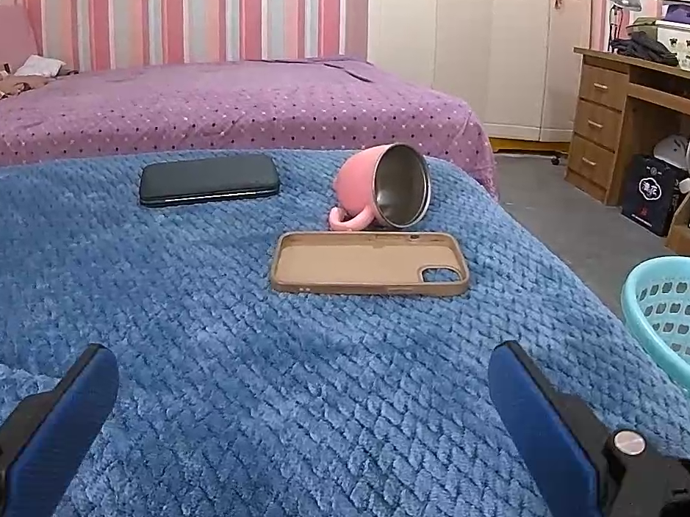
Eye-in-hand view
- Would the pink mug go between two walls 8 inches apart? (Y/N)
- Y.
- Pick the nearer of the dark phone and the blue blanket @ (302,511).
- The blue blanket.
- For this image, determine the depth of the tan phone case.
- 14.0 inches.
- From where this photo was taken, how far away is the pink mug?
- 17.6 inches.
